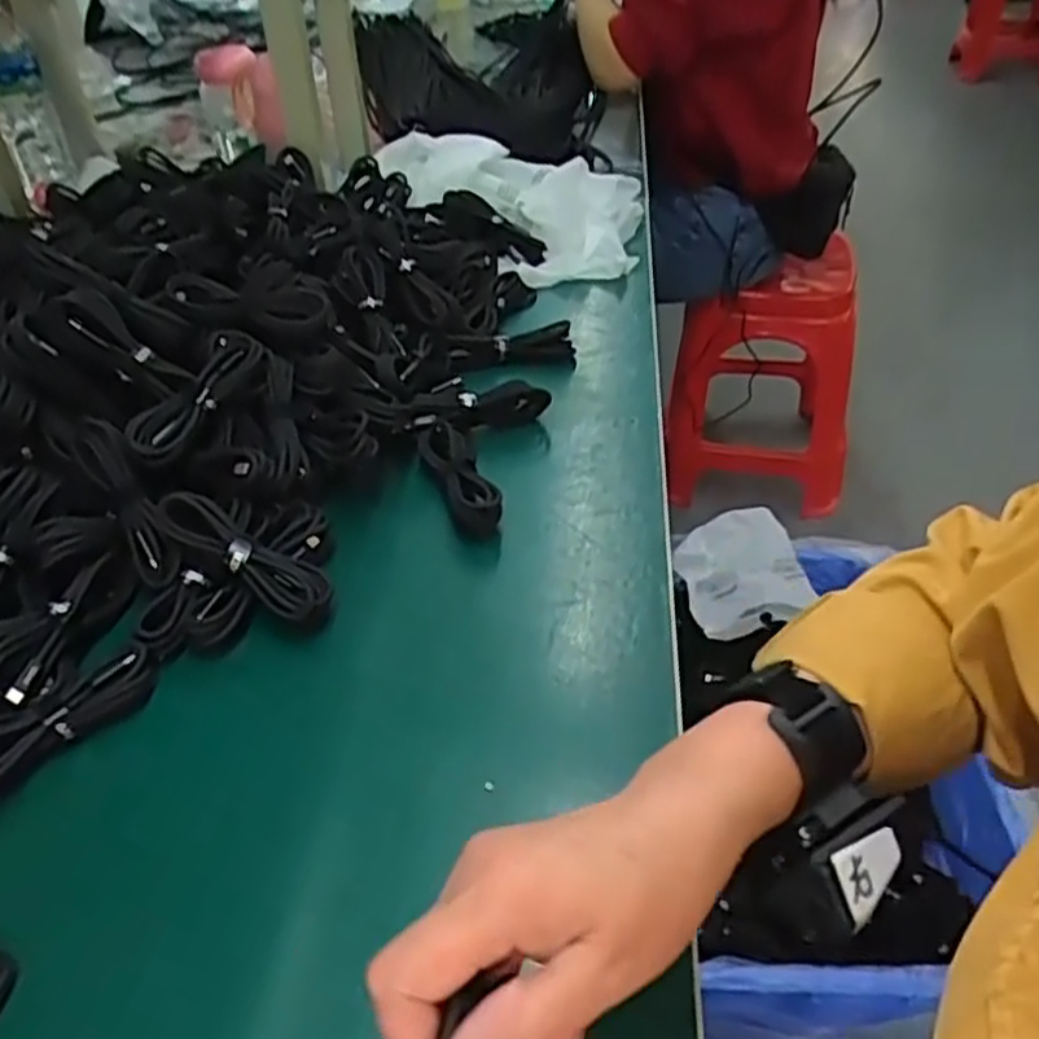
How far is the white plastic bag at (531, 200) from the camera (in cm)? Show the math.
Edges: (373, 156), (642, 215)
Actual span ≈ 26.4 cm
Span in the image = √((642 - 373)² + (215 - 156)²) = 275 px
Focal length ≈ 880 px
Depth = focal length · actual span / span in the image = 880 · 26.4 / 275 = 84.5 cm
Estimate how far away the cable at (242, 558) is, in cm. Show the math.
Edges: (157, 504), (329, 611)
Actual span ≈ 11.7 cm
Span in the image = √((329 - 157)² + (611 - 504)²) = 203 px
Depth = focal length · actual span / span in the image = 880 · 11.7 / 203 = 50.7 cm
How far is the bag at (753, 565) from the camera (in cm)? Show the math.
Edges: (712, 519), (761, 627)
Actual span ≈ 15.8 cm
Span in the image = √((761 - 712)² + (627 - 519)²) = 119 px
Depth = focal length · actual span / span in the image = 880 · 15.8 / 119 = 116.8 cm
